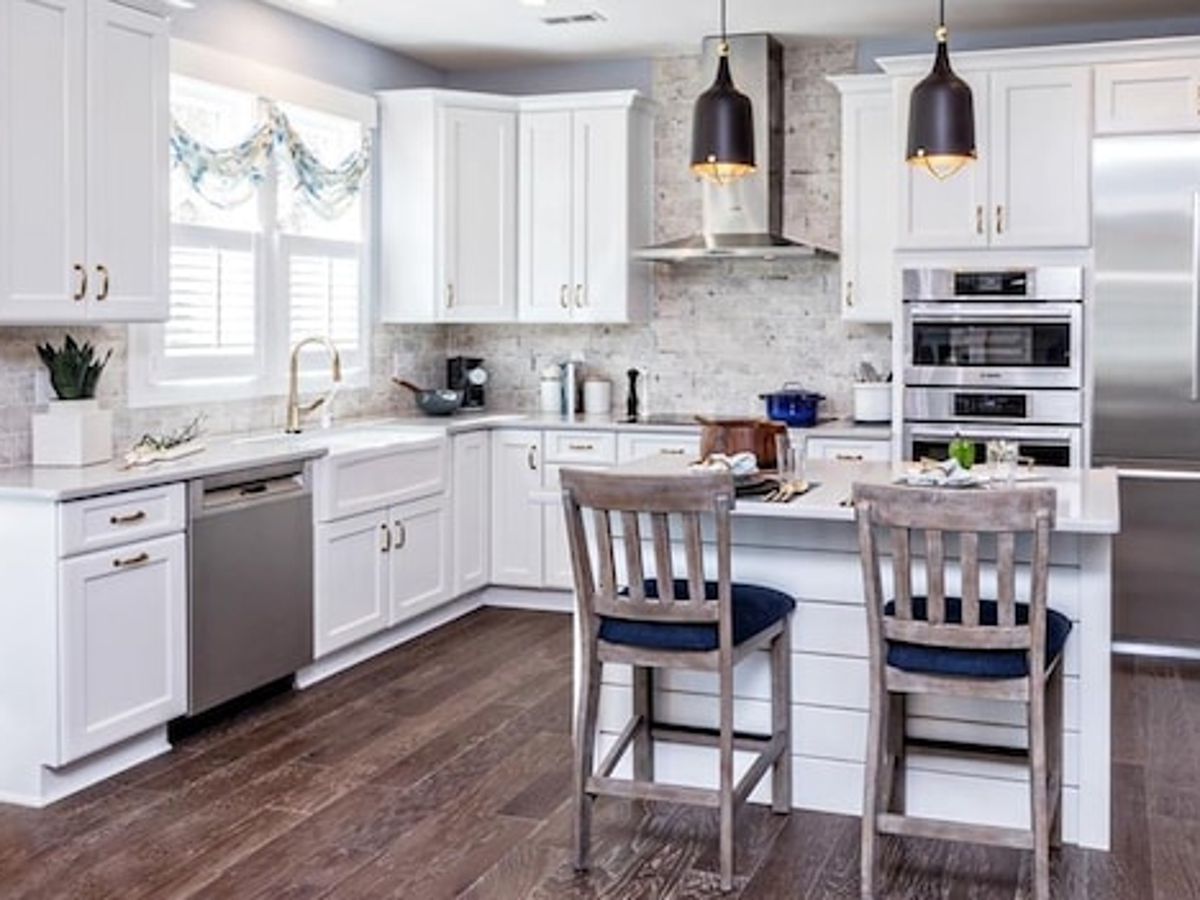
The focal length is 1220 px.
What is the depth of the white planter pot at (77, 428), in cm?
387.9
